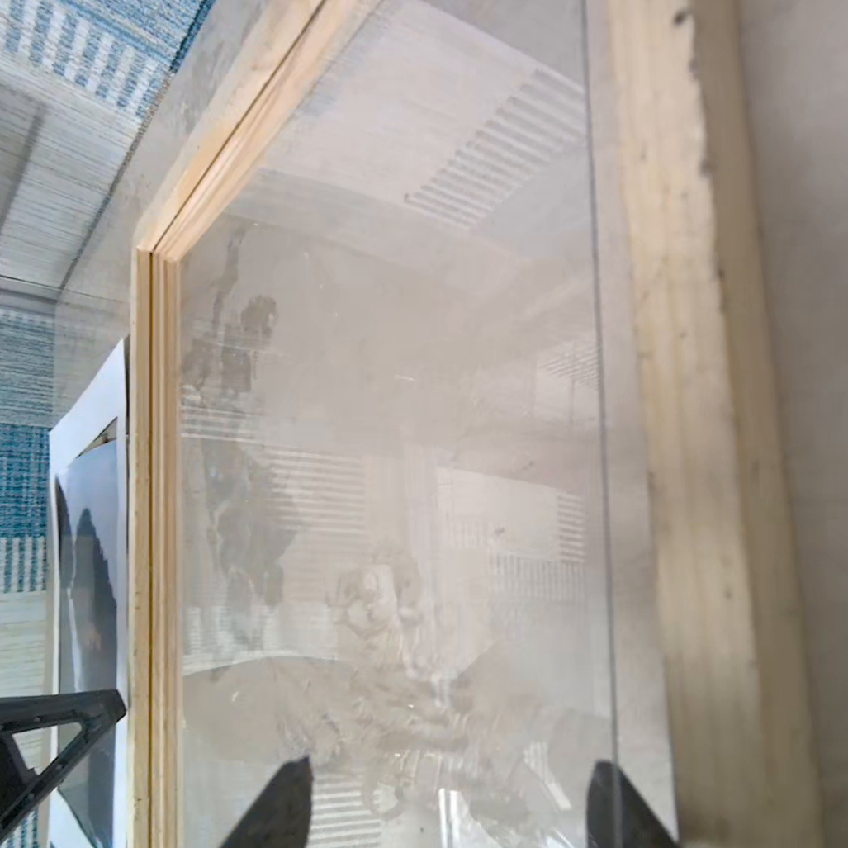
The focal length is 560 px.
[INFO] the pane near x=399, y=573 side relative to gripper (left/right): Left.
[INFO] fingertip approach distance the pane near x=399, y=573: 7.7 cm.
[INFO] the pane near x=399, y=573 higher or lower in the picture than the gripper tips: Higher.
